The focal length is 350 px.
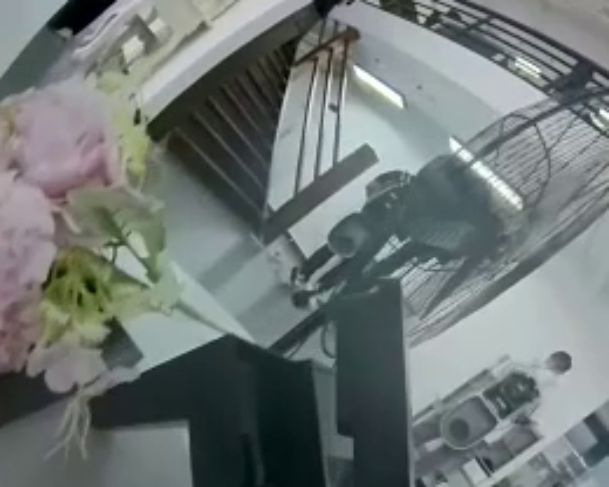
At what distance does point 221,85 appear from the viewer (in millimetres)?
2439

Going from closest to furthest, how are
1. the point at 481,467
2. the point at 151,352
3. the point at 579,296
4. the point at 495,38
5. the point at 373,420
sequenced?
the point at 373,420
the point at 151,352
the point at 481,467
the point at 579,296
the point at 495,38

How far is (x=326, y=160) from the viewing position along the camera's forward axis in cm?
371.4

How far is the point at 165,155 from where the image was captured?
2.573 meters

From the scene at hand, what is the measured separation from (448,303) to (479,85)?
3270mm

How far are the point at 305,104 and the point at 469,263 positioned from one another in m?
3.988

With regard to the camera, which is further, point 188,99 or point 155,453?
point 188,99

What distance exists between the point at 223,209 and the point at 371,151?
1.389 meters

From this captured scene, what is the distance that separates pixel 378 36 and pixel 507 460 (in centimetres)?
496.5

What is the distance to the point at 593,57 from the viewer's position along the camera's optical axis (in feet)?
10.048

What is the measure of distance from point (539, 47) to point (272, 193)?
3.321 metres

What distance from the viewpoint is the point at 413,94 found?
4.647 m

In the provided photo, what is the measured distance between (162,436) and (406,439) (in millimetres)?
152

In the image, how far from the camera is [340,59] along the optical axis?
178.97 inches

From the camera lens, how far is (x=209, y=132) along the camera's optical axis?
10.080ft

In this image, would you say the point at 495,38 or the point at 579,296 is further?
the point at 495,38

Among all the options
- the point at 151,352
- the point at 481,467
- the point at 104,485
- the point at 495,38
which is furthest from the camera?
the point at 495,38

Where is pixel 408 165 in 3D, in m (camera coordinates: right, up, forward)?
(1.247, 1.013, 4.395)

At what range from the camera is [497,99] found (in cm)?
304.4

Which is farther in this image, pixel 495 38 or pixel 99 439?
pixel 495 38

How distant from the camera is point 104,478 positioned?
128mm

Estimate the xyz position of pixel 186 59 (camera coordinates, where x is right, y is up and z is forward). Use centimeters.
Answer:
(-75.8, 118.0, 228.9)

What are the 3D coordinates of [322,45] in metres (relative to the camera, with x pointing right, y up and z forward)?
(0.150, 2.654, 4.776)
